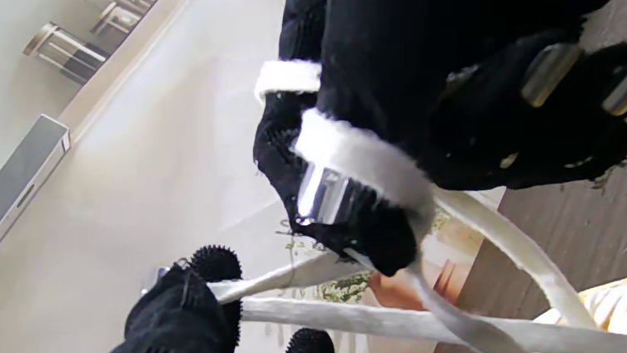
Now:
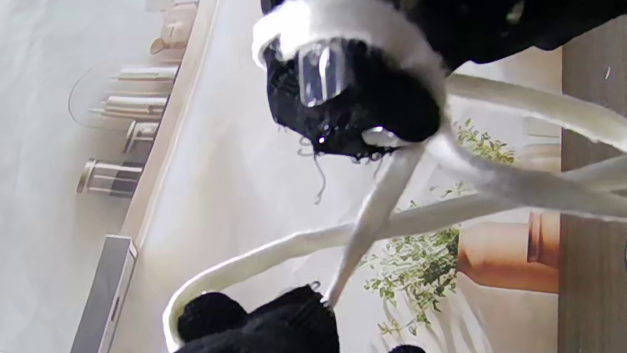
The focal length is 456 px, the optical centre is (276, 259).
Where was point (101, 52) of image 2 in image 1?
out of view
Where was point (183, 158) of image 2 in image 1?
[152, 68]
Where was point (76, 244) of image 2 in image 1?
[3, 109]
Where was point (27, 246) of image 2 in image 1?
out of view
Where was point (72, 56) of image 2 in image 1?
out of view
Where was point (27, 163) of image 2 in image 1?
out of view
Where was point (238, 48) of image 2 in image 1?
out of view
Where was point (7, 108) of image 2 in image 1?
out of view
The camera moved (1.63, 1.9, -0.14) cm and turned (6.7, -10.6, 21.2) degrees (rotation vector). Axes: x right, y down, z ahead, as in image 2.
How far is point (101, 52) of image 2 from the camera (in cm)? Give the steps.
Match in image 1: out of view, so can't triangulate
Estimated depth ≈ 74.9 cm
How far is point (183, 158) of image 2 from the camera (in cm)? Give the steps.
Match in image 1: (152, 68)
Lens distortion: small
Corrected for the turn = (152, 68) rotated by (-6.7, 10.6, -21.2) degrees = (194, 171)
Disparity in y = 171 − 158 = 13 px
Pixels from centre = 171 − 259 = -88 px
Depth = (focal length × move down − pixels from centre × move ahead) ÷ disparity = (456 × 1.9 − (-88) × (-0.14)) ÷ 13 = (866.4 − 12.32) ÷ 13 = 854.08 ÷ 13 = 65.7 cm
